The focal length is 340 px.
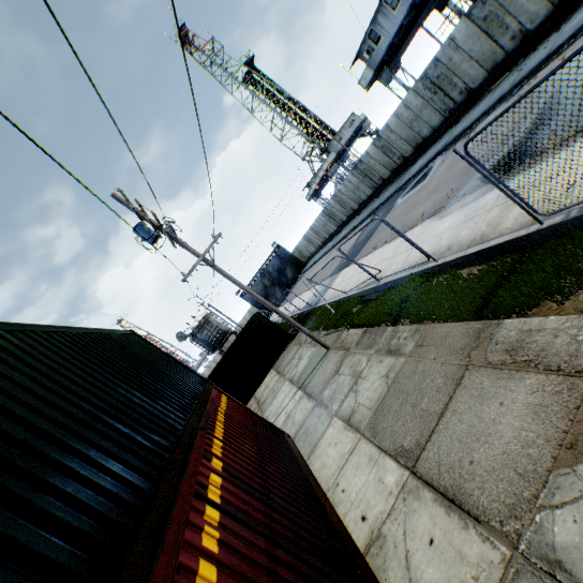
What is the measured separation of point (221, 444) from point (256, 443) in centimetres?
193

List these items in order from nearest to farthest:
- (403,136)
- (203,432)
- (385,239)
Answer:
(203,432)
(385,239)
(403,136)

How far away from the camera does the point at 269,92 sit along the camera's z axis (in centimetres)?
5621

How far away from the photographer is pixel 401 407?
6.49 m

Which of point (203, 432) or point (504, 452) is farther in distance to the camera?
point (203, 432)

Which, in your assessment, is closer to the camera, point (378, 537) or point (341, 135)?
point (378, 537)

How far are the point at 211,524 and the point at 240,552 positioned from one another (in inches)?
14.6

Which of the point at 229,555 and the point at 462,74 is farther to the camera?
the point at 462,74

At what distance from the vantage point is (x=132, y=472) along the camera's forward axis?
320cm

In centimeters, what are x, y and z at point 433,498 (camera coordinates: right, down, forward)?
(192, 280, 444)

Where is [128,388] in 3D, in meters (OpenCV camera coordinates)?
(-2.51, 1.51, 5.38)

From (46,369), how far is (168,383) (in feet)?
11.1

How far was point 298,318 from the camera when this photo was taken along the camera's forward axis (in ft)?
90.0

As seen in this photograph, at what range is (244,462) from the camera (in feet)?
19.0

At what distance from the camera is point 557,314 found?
190 inches

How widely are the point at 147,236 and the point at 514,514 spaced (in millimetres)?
13194

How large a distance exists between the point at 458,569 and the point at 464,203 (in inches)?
388

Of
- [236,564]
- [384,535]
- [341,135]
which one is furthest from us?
[341,135]

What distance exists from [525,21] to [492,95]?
113 inches

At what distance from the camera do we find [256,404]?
1943 cm

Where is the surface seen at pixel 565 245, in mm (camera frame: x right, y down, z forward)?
(4491, -741, 5428)

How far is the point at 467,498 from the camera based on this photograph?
13.1 feet

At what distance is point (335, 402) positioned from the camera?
950 cm
